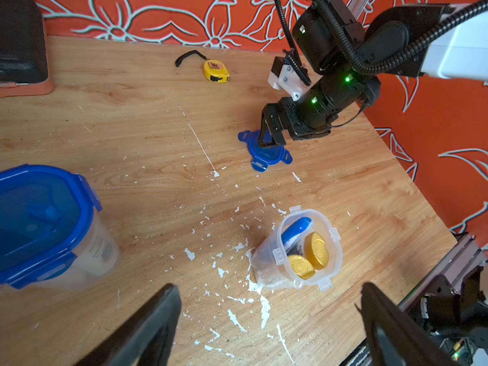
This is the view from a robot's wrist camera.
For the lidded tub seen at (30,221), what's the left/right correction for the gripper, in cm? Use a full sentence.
The side offset from the fingertips to the lidded tub seen at (30,221) works out to 17.9cm left.
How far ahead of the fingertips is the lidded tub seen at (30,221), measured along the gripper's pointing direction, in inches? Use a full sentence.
The approach depth from the fingertips to the lidded tub seen at (30,221) is about 2.4in.
